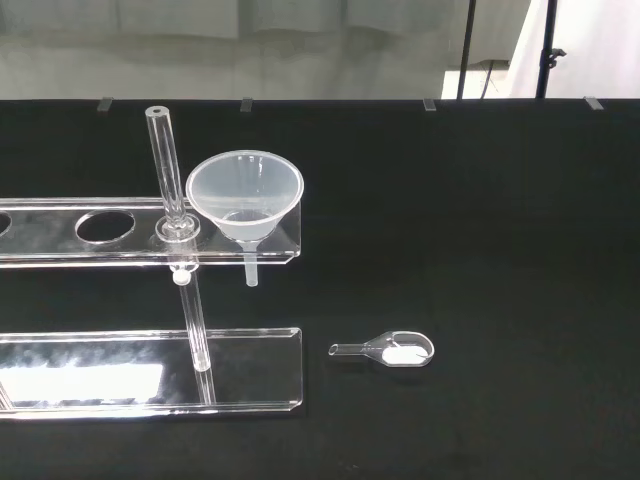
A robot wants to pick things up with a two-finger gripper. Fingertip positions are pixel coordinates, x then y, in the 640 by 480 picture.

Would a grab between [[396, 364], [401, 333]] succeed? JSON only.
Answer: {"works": true}

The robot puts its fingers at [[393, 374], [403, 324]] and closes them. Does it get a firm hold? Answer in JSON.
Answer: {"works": true}

